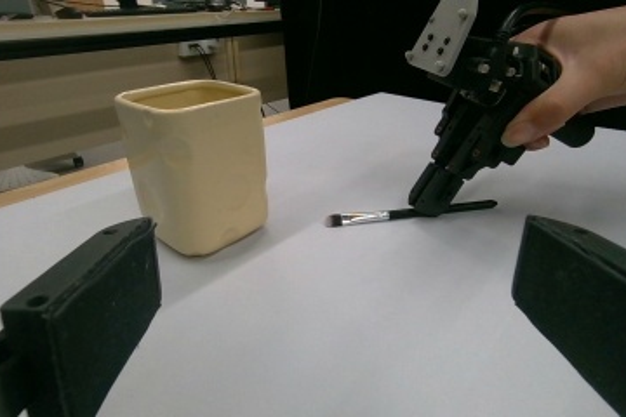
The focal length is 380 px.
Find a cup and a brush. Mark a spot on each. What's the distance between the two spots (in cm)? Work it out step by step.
Cup: at (190, 120), depth ≈ 22.8 cm
Brush: at (346, 219), depth ≈ 32.0 cm
Gap in the image plane ≈ 12.4 cm
Depth gap = 32.0 - 22.8 = 9.2 cm
Total distance = √(gap in the image plane² + depth gap²) = √(12.4² + 9.2²) = 15.4 cm
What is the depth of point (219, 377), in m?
0.190
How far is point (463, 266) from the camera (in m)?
0.263
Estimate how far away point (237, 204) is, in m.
0.277
